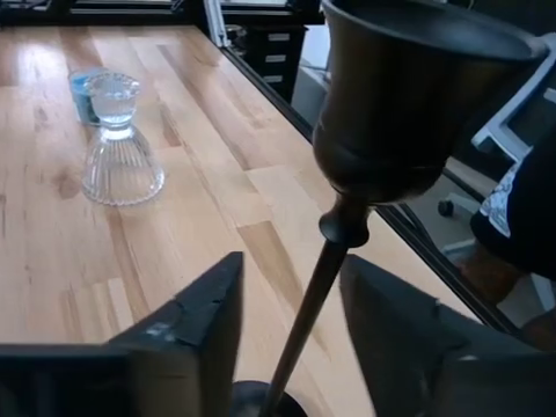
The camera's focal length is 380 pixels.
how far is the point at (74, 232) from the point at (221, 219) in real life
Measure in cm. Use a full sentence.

Taking depth into account, the point at (221, 219) and the point at (74, 232) are 11.9 centimetres apart.

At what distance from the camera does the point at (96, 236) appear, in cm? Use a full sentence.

The camera sees the point at (96, 236) at a depth of 28.8 centimetres.

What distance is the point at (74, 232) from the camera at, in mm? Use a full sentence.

Relative to the camera, the point at (74, 232) sits at a depth of 286 millimetres.

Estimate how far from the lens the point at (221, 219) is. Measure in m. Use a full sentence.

Seen from the camera, the point at (221, 219) lies at a depth of 0.331 metres.

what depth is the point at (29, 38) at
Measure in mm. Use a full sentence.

The point at (29, 38) is at a depth of 528 millimetres.

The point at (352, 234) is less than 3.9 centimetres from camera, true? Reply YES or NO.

NO.

